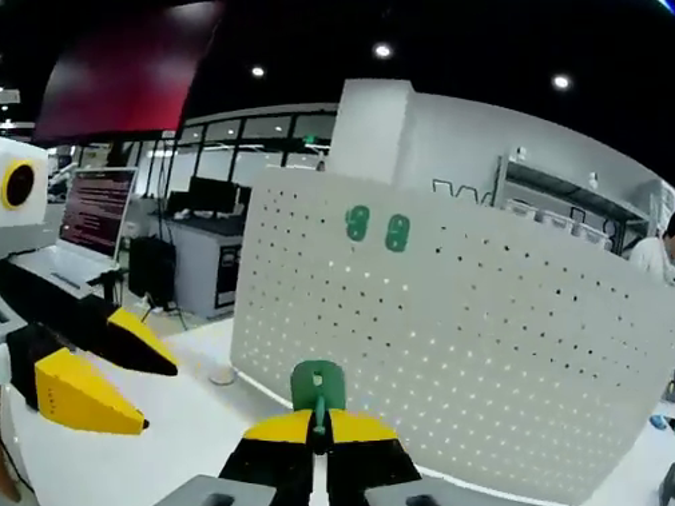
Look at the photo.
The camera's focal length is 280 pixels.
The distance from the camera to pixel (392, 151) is 2.49 m.
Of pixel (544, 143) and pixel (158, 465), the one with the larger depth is pixel (544, 143).
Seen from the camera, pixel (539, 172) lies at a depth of 1.72 m.
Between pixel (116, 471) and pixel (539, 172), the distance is 2.56 m.
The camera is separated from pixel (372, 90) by 2.54 m.
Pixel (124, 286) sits 2.26 m from the camera.
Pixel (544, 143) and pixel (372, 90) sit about 1.82 m from each other.
